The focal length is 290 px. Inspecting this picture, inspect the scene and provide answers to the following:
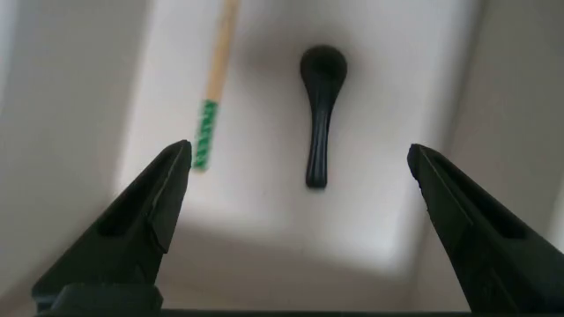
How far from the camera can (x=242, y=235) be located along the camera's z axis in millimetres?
306

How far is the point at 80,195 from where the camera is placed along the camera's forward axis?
0.854 ft

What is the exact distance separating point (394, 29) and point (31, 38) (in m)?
0.299

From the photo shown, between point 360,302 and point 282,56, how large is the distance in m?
0.270

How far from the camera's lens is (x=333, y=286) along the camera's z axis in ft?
0.996

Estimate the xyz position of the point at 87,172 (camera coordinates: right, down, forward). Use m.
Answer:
(-0.178, 0.014, 0.263)

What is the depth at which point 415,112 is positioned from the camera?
288 mm

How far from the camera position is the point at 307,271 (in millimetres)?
304

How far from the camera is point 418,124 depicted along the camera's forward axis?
28.9 centimetres

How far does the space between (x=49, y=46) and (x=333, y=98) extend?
0.770 ft

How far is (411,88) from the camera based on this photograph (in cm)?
28.5

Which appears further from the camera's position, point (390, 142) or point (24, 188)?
point (390, 142)

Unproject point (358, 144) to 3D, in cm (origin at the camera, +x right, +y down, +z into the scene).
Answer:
(7.9, -1.2, 29.4)

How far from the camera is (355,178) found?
295 millimetres

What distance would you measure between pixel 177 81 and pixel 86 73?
81mm

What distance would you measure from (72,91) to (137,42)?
8.7 centimetres

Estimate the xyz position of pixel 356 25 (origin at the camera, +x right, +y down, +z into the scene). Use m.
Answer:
(0.076, -0.133, 0.287)

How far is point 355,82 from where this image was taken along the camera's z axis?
0.291 meters

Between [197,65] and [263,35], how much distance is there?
75 mm

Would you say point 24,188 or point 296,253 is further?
point 296,253
